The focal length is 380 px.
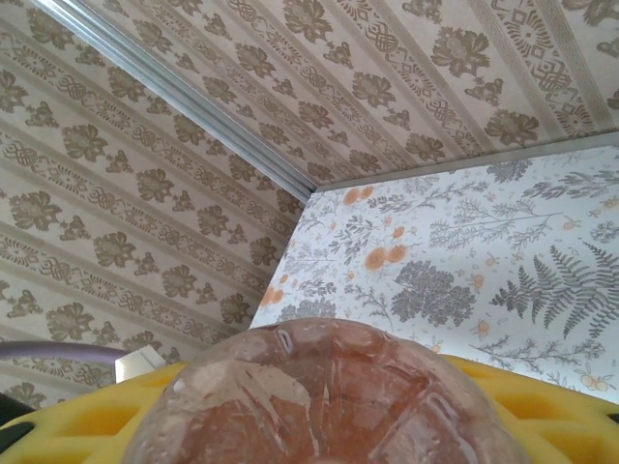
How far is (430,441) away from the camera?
0.200 ft

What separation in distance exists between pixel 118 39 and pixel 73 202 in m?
0.301

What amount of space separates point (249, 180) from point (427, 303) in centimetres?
50.4

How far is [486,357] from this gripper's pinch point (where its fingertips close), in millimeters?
364

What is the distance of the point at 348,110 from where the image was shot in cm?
61.0

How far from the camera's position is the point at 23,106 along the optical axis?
0.608 m

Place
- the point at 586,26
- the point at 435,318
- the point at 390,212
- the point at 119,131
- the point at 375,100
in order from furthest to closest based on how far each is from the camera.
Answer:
the point at 119,131 → the point at 390,212 → the point at 375,100 → the point at 435,318 → the point at 586,26

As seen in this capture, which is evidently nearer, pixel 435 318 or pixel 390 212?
pixel 435 318

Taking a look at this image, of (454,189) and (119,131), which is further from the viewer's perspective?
(119,131)

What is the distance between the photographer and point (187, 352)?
0.759 m

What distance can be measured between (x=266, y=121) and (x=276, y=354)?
0.718 metres

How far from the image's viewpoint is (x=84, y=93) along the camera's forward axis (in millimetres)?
657

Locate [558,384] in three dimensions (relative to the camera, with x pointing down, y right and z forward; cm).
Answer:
(13.7, 22.2, 33.6)

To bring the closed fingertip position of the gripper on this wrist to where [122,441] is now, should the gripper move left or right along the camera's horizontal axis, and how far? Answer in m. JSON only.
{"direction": "left", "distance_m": 0.031}

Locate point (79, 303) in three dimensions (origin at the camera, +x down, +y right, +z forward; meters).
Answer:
(0.124, -0.404, 0.651)

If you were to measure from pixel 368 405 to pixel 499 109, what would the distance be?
1.671ft

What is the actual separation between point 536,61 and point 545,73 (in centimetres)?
2.0

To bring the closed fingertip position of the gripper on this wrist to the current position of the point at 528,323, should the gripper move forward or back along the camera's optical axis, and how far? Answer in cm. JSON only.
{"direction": "forward", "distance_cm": 28.7}

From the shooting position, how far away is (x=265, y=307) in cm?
76.2

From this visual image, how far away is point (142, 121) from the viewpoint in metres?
0.713

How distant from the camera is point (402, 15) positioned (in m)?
0.420

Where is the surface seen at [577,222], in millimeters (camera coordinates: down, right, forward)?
(-9, 280, 394)

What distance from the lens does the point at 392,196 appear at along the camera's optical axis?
64.8cm

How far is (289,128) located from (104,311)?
18.90 inches

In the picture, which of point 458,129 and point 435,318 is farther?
point 458,129

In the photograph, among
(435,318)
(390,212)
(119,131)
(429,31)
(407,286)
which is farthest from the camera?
(119,131)

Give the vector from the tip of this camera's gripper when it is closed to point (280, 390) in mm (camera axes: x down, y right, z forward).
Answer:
(-7, -7, -26)
